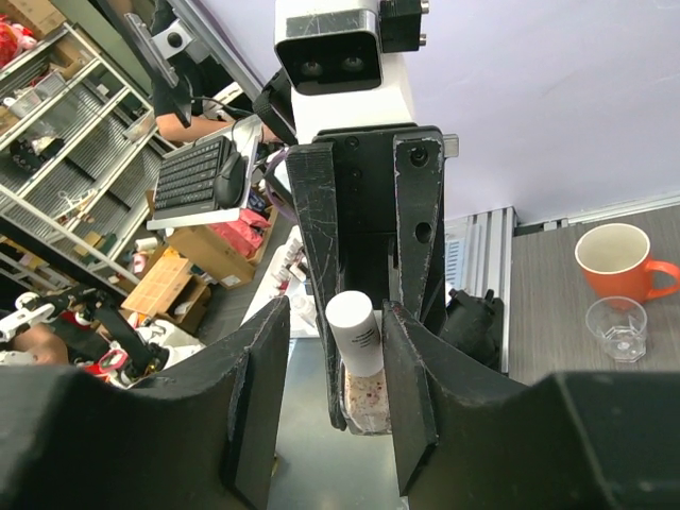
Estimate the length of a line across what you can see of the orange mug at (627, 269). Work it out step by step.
Real span ≈ 11.7 cm
Edge pixels: (589, 230), (655, 298)
Apparent span = √((655 - 589)² + (298 - 230)²) = 95 px
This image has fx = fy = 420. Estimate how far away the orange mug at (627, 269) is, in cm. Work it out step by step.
Distance = focal length × real span / apparent span = 420 × 11.7 / 95 = 51.7 cm
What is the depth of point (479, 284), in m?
0.734
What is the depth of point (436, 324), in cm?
21.2
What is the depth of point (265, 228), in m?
3.084
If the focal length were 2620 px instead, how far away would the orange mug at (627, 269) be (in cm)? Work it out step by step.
Distance = focal length × real span / apparent span = 2620 × 11.7 / 95 = 322.7 cm
